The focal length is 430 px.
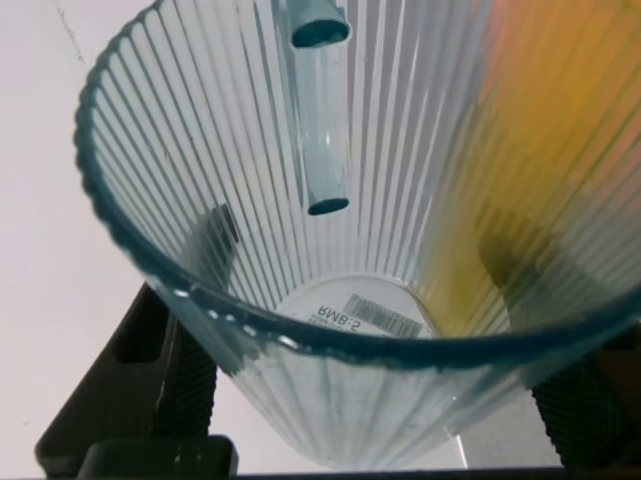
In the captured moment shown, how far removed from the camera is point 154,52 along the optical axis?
0.274 ft

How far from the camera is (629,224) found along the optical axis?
0.233 feet

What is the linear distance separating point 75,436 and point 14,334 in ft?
1.31

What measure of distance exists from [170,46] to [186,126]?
0.053 feet

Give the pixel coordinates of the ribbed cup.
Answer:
[402, 240]

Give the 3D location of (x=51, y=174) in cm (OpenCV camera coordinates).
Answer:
(-23.3, -5.7, 37.4)

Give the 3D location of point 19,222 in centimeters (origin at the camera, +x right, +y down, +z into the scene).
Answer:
(-26.0, -1.6, 37.3)

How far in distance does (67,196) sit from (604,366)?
41.3cm

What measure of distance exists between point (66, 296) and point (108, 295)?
0.117ft

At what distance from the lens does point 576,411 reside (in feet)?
0.25

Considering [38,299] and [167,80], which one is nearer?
[167,80]

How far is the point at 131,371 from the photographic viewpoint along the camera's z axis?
73mm

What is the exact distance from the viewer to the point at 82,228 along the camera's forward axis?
0.38 m

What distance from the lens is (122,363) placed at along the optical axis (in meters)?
0.07

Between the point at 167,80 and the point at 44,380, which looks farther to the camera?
the point at 44,380

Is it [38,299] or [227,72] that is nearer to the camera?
[227,72]

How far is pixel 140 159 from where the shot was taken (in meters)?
0.08

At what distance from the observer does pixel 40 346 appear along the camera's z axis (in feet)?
1.27
